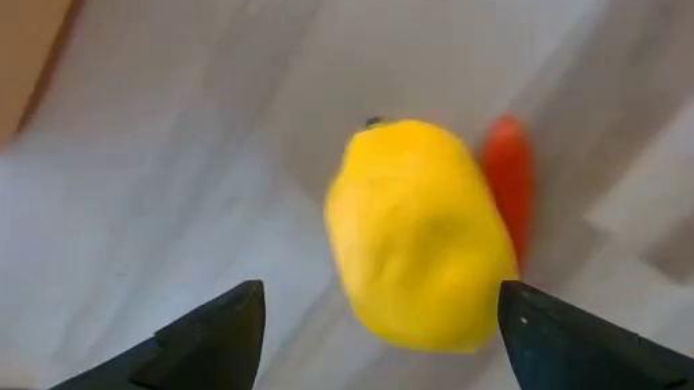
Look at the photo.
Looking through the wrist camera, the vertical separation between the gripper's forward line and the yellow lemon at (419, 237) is 17 mm up.
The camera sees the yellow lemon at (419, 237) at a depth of 106 mm.
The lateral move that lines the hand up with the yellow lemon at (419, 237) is 7 mm to the right.
